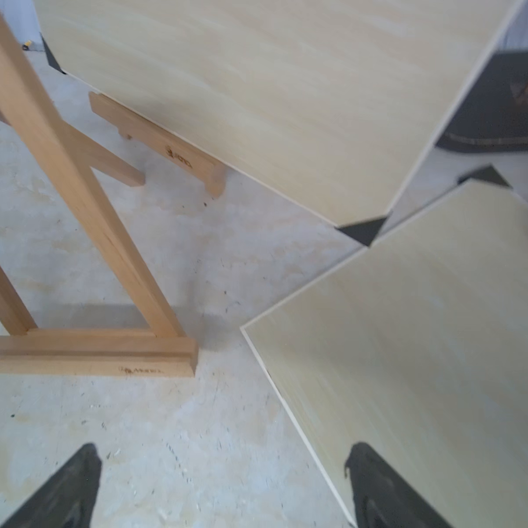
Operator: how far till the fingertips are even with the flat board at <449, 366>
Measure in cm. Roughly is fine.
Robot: 13 cm.
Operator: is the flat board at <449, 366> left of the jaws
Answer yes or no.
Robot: No.
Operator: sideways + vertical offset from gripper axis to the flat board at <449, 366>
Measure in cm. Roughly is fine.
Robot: 19 cm to the right, 9 cm down.
